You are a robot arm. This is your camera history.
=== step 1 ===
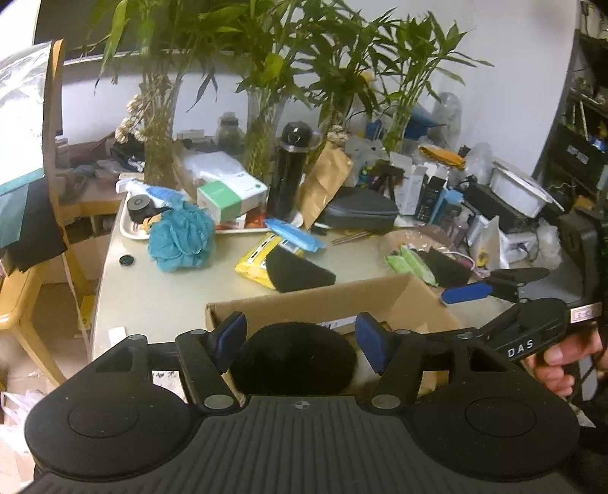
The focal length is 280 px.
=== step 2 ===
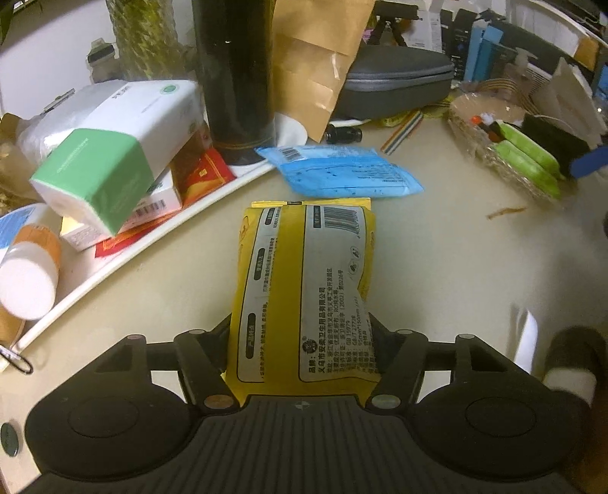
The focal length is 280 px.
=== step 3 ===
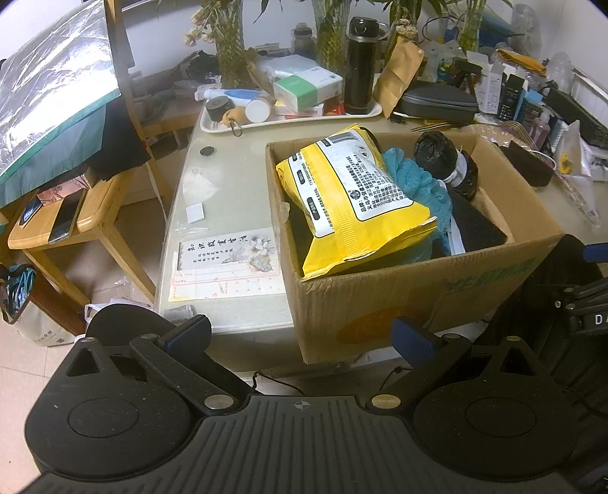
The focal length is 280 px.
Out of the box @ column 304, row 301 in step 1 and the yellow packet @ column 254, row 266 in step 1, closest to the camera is the box.
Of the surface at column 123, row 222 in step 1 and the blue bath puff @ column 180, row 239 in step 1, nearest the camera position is the blue bath puff @ column 180, row 239 in step 1.
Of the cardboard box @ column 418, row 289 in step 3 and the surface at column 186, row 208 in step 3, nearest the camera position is the cardboard box @ column 418, row 289 in step 3.
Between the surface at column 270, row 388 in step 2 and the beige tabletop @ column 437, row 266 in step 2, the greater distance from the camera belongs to the beige tabletop @ column 437, row 266 in step 2.
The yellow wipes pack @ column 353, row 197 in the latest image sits 15.6 cm from the camera.
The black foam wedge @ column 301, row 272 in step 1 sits 46.5 cm from the camera.
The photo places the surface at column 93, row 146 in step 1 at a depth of 84.2 cm.
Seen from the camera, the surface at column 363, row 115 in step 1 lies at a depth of 119.8 cm.
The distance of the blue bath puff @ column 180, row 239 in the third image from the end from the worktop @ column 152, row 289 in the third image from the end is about 10.2 cm.
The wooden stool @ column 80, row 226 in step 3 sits 46.3 cm from the camera.
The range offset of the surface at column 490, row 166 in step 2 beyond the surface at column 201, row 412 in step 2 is 21.7 cm.
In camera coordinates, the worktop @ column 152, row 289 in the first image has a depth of 43.5 cm.
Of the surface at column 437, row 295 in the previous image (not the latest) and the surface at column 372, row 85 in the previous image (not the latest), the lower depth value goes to the surface at column 437, row 295 in the previous image (not the latest).
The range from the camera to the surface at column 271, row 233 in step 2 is 14.6 cm.
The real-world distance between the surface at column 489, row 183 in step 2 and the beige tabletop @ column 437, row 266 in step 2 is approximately 15.0 cm.
